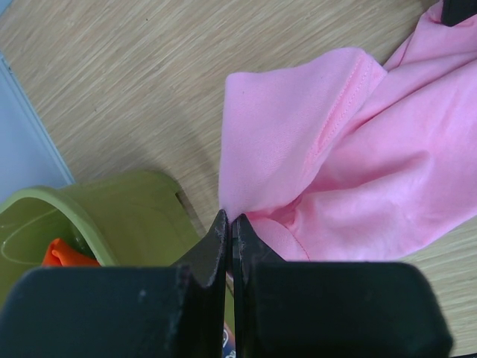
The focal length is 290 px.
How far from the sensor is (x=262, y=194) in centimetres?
14.9

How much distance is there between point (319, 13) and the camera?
0.307 m

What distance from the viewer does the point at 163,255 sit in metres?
0.325

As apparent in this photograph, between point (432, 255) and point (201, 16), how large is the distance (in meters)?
0.386

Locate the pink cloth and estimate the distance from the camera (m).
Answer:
[313,142], 0.156 m

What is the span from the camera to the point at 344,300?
0.032m

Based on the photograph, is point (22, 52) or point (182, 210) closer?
point (182, 210)

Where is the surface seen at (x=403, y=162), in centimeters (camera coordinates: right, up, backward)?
(16.3, 1.8, -28.7)

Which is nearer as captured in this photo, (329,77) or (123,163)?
(329,77)

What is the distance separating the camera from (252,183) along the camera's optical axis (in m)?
0.146

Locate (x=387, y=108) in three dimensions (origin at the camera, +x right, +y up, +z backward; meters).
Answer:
(0.144, 0.070, -0.282)

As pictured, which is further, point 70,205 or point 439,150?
point 439,150

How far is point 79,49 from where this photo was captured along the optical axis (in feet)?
1.360

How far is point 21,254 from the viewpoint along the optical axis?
0.420m

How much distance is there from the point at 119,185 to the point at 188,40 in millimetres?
195

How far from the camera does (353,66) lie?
0.152 meters

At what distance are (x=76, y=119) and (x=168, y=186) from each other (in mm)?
192

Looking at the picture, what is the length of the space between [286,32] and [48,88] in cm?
37.1
